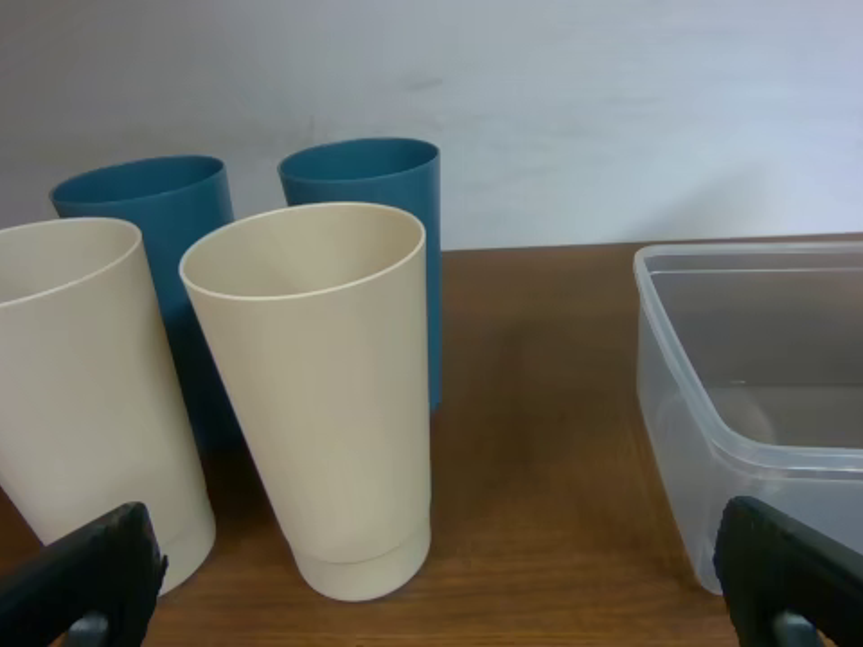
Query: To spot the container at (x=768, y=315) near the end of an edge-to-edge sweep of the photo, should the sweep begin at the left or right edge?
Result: left
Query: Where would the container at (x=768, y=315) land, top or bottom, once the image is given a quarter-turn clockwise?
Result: bottom
